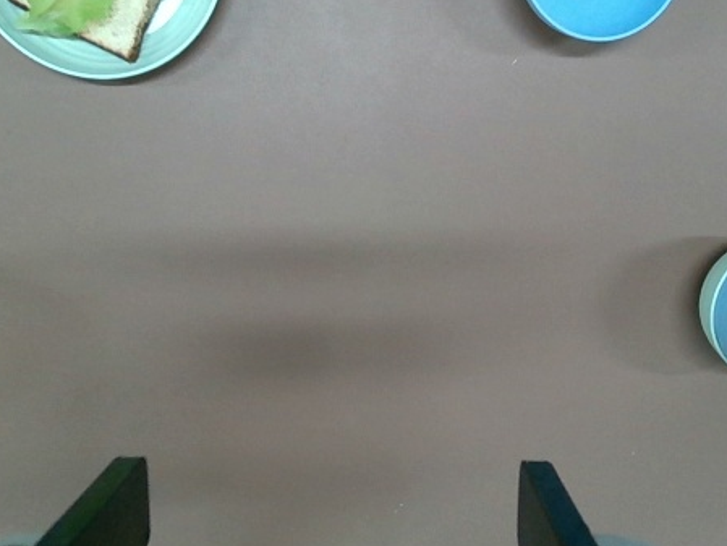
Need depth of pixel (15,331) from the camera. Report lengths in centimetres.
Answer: about 56.0cm
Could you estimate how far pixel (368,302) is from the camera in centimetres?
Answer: about 56.9cm
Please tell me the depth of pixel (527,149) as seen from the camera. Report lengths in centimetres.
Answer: about 54.6cm
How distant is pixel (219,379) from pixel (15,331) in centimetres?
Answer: about 18.3cm
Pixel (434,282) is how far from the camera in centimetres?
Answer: about 56.9cm
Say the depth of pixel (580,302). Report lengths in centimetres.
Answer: about 58.3cm
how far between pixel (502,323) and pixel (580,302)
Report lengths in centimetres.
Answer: about 7.6cm
